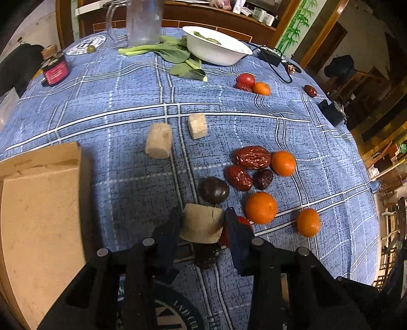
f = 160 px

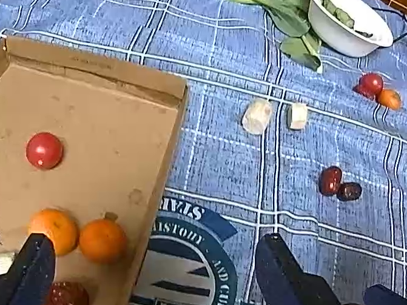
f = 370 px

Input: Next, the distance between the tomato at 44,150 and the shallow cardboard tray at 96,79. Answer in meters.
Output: 0.113
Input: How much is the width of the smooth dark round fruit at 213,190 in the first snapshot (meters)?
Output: 0.030
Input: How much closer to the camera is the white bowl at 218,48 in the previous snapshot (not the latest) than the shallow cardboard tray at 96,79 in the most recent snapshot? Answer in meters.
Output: 0.169
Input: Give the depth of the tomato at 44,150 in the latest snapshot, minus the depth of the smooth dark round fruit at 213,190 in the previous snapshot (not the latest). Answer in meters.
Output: 0.152
